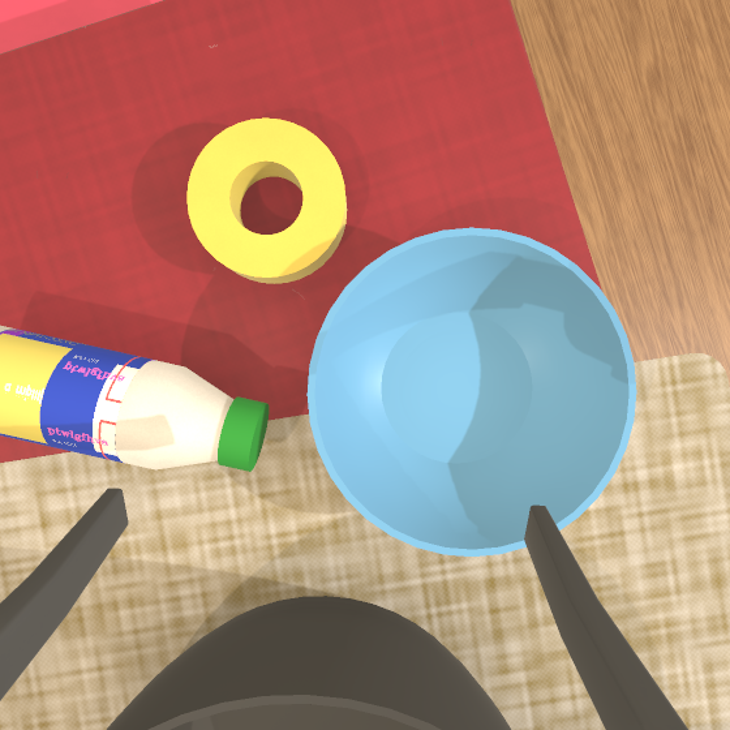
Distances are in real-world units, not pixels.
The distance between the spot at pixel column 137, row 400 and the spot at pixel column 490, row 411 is 153 millimeters.
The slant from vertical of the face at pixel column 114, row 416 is 89 deg.
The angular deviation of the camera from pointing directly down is 1 deg.
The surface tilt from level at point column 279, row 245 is 0 deg.
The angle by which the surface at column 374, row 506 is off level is 64 deg.
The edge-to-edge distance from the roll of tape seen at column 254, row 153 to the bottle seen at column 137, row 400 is 47 millimeters.
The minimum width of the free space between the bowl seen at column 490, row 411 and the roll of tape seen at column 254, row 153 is 25 millimeters.
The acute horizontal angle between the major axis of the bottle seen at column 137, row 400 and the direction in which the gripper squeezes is 11 deg.
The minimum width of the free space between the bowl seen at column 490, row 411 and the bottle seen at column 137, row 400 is 21 millimeters.
